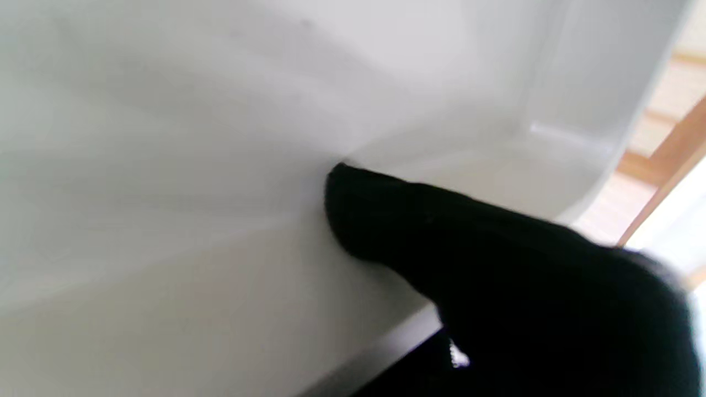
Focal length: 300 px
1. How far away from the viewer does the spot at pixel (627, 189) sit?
The range from the camera to the spot at pixel (627, 189) is 29.3 cm.
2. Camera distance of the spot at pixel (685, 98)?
The camera depth at the spot at pixel (685, 98) is 25.9 cm.
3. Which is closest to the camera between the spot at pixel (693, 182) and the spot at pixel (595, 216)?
In the depth comparison of the spot at pixel (693, 182) and the spot at pixel (595, 216), the closer one is the spot at pixel (693, 182).
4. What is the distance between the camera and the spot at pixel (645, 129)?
The distance between the lens and the spot at pixel (645, 129) is 28.2 cm.
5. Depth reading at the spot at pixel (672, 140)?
Relative to the camera, the spot at pixel (672, 140) sits at a depth of 26.4 cm.
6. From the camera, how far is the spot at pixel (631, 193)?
Looking through the camera, the spot at pixel (631, 193) is about 29.0 cm away.
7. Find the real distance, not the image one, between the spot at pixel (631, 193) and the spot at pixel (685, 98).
The direct distance between the spot at pixel (631, 193) and the spot at pixel (685, 98) works out to 9.1 cm.
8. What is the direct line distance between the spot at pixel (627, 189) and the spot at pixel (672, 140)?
The real-world distance between the spot at pixel (627, 189) and the spot at pixel (672, 140) is approximately 5.4 cm.
